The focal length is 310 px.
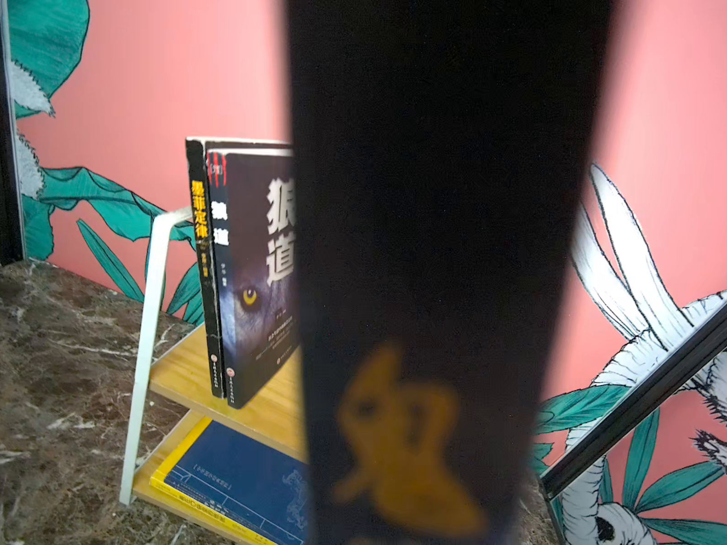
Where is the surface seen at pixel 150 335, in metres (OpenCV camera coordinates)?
(-0.171, 0.048, 0.258)

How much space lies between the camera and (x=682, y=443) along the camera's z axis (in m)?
0.480

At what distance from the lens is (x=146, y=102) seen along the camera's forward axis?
507mm

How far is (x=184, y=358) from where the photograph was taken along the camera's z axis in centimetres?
31.5

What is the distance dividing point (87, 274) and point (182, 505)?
48.9cm

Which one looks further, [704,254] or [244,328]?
[704,254]

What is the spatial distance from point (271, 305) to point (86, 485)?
322mm

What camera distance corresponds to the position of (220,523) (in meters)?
0.358

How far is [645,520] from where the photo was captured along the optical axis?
1.588ft

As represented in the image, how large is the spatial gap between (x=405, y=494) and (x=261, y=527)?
14.93 inches

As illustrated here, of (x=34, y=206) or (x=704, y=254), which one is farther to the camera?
(x=34, y=206)

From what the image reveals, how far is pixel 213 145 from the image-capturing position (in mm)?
219

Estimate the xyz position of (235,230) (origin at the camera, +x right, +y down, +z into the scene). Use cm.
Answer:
(-9.5, -2.8, 23.7)

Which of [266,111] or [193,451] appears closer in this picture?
[193,451]

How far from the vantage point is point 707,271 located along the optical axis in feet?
1.553

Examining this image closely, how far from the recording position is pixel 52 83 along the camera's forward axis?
0.512 m

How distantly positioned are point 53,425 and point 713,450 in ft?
3.138
